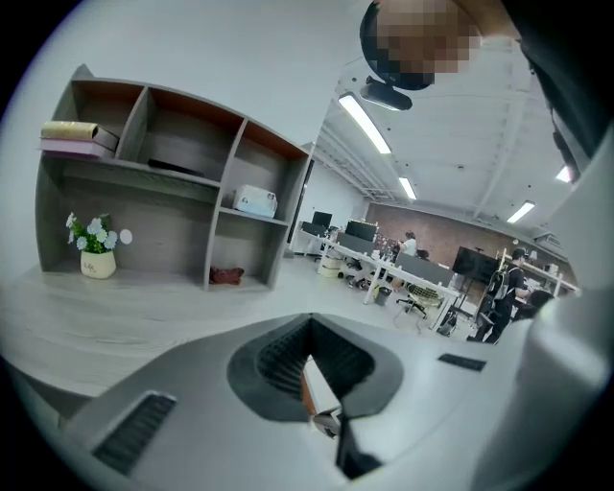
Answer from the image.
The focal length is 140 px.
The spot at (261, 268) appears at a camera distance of 2.1 ft.
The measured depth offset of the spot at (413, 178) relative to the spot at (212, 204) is 7.9 ft.
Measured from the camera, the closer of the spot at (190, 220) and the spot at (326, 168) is the spot at (190, 220).
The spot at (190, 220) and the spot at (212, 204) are 0.3 ft apart.
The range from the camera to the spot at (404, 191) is 11.8 ft.
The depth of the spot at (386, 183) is 11.9 ft.
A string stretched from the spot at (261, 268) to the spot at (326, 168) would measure 12.4 ft.
